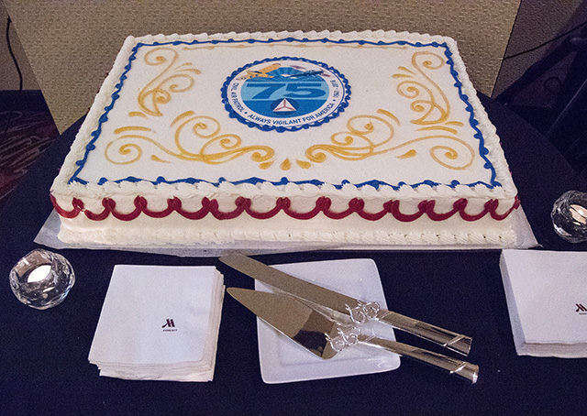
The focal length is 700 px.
Q: how long the white frosted cake at column 286, row 145 in real life
(A) 21.7 inches
(B) 10.9 inches
A: (A)
Q: Width of the folded napkin at column 160, row 323 please.
(A) 1.7 inches
(B) 3.9 inches
(C) 2.6 inches
(D) 5.8 inches
A: (D)
Q: i need the depth for the white square plate at column 348, row 359
(A) 30.5 inches
(B) 12.9 inches
(C) 19.9 inches
A: (A)
Q: Can you estimate how wide the white square plate at column 348, row 359 actually is?
(A) 6.7 inches
(B) 14.5 inches
A: (A)
Q: Does the glass votive candle holder at column 41, row 279 measure less than 5.7 inches from side to side?
(A) No
(B) Yes
A: (B)
